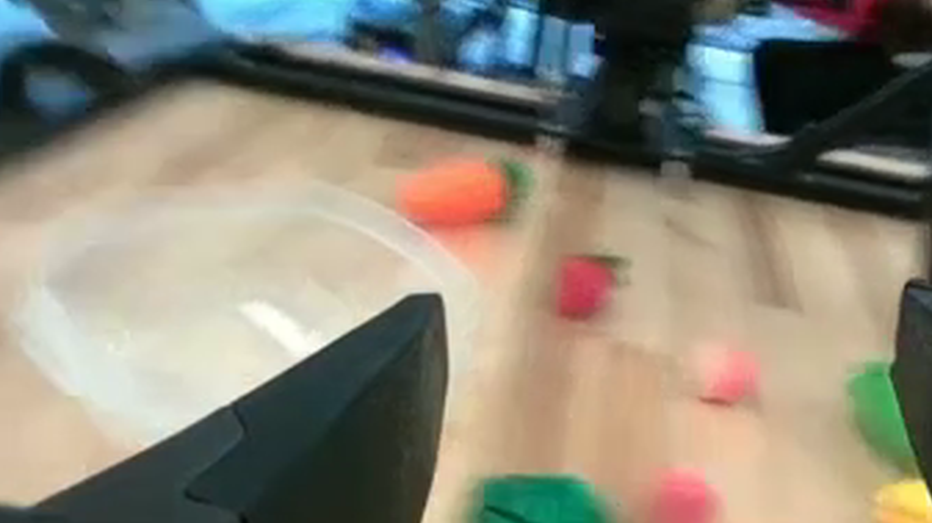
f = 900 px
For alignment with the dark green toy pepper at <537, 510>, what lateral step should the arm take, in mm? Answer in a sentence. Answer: Compared with the fingertips, the dark green toy pepper at <537, 510> sits off to the side by 25 millimetres to the left.
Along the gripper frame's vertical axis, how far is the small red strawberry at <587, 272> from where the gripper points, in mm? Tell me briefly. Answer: You'd move 167 millimetres down.
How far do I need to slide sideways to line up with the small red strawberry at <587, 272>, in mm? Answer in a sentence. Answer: The left/right gap between the gripper fingers and the small red strawberry at <587, 272> measures 8 millimetres to the left.
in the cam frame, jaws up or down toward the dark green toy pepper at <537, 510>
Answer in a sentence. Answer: Seen from the hand camera, aiming at the dark green toy pepper at <537, 510> calls for a shift down.
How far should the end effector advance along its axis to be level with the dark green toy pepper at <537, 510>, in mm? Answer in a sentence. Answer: The approach depth from the fingertips to the dark green toy pepper at <537, 510> is about 139 millimetres.
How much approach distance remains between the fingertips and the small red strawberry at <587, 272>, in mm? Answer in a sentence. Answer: In the gripper's forward direction, the gap from the tips to the small red strawberry at <587, 272> measures 355 millimetres.
